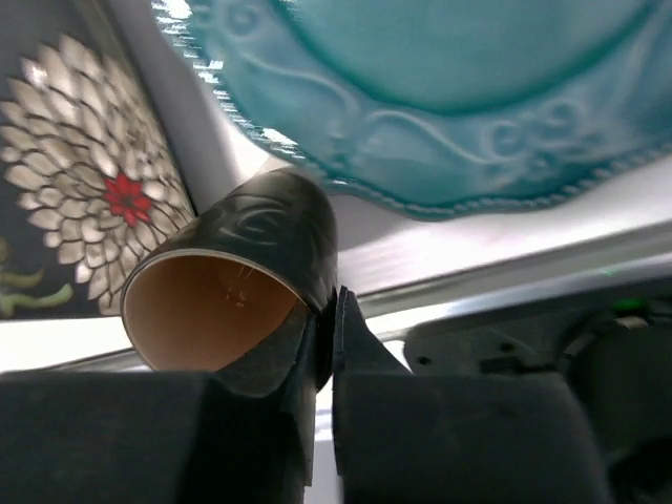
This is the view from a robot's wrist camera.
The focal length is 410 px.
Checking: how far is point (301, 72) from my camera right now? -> 145mm
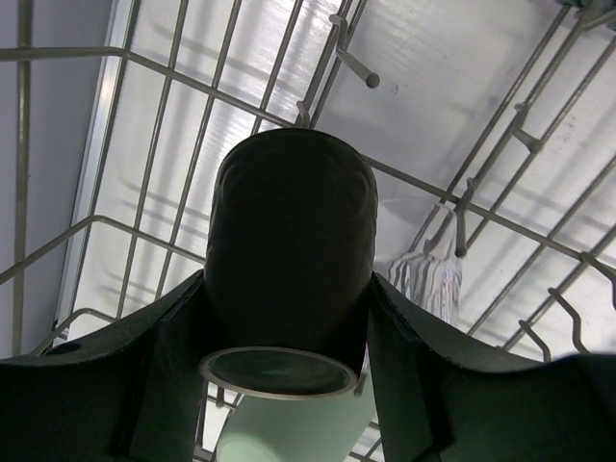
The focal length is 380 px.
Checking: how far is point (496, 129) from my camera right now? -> 228mm
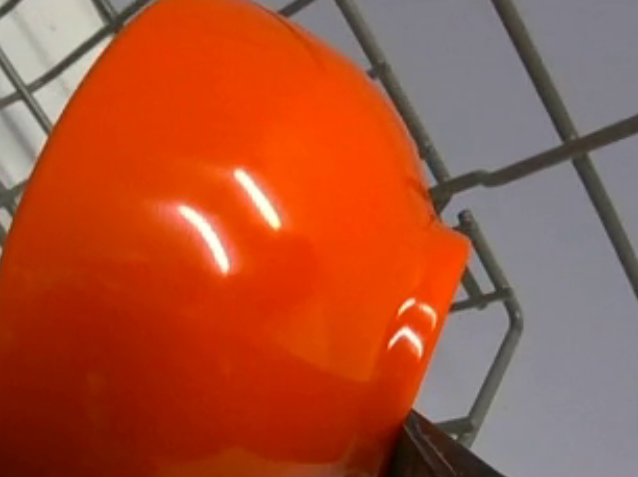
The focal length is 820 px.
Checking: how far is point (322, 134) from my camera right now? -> 125mm
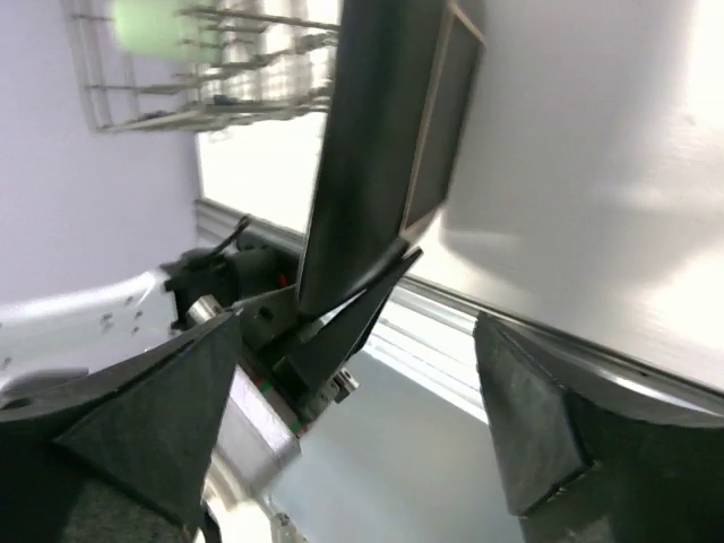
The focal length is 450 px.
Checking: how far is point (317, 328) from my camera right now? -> 227mm
